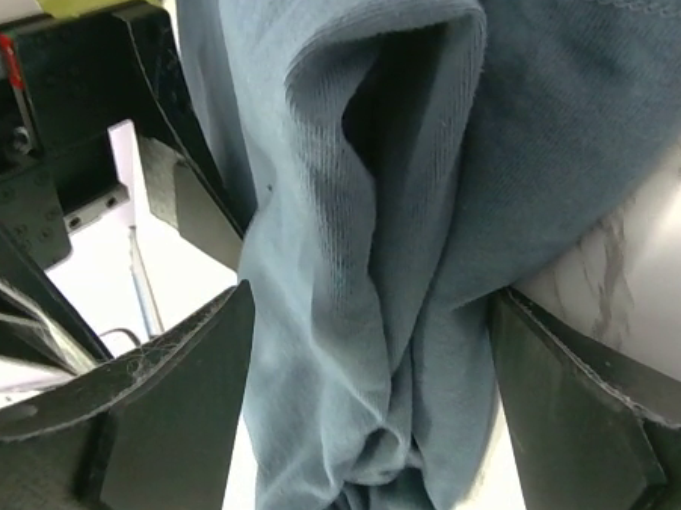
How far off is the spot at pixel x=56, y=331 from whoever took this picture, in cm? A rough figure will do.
About 21 cm.
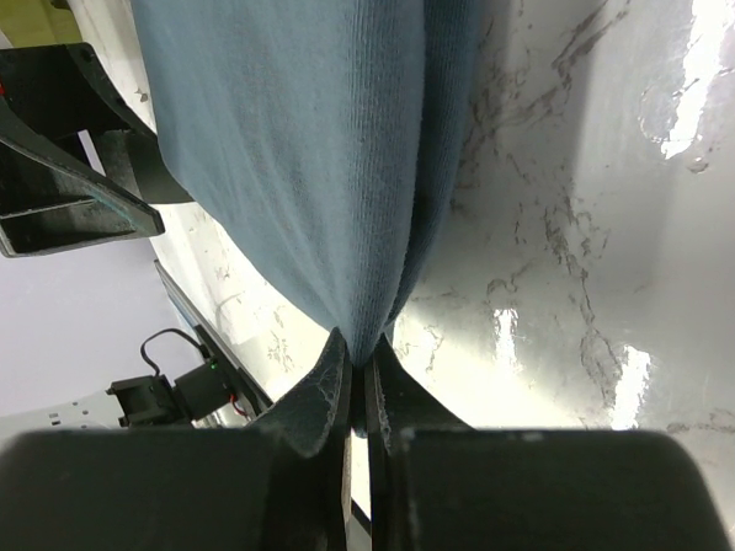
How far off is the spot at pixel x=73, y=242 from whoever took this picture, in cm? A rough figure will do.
About 26 cm.
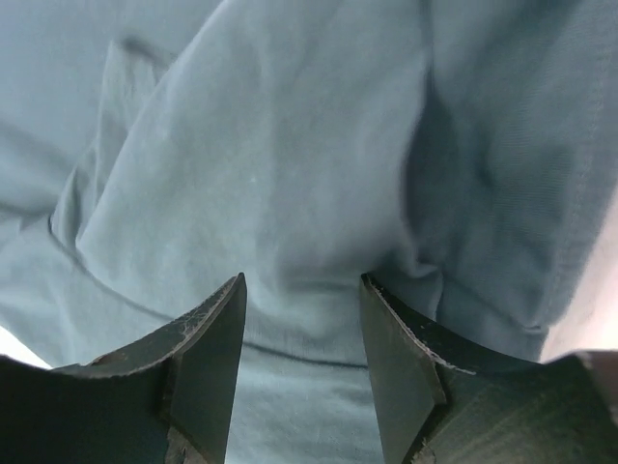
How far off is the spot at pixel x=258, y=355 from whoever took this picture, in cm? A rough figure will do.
About 18 cm.
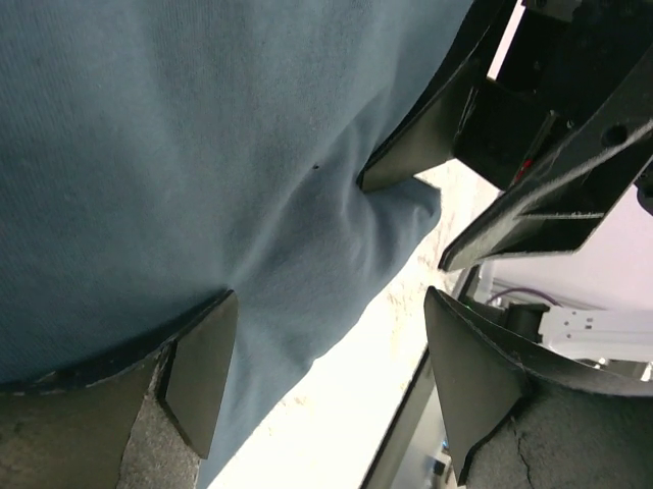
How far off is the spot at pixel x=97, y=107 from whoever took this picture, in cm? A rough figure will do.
About 8 cm.
